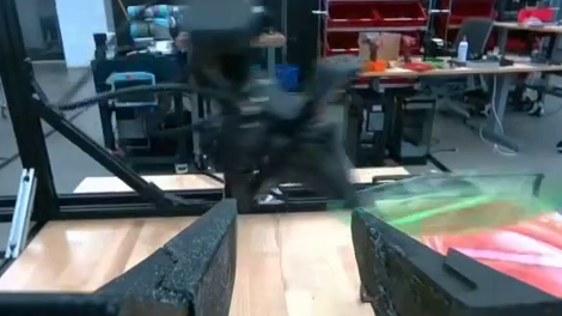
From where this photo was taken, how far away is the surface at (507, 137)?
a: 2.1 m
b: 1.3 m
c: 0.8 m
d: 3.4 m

d

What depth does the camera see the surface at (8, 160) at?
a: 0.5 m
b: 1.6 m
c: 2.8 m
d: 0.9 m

c

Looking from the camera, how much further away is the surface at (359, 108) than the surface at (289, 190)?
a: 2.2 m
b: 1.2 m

a

